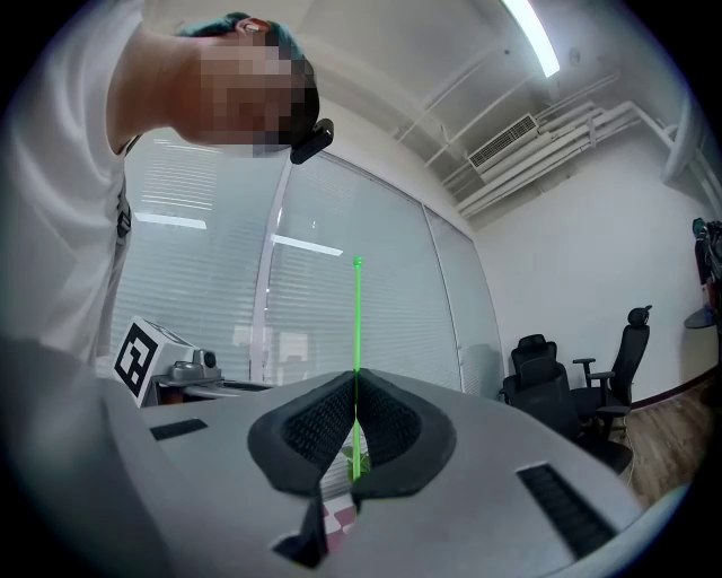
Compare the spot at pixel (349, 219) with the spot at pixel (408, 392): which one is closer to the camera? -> spot at pixel (408, 392)
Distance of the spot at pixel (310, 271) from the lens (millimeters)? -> 613
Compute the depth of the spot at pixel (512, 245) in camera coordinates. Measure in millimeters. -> 1671
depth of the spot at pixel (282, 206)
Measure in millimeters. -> 631
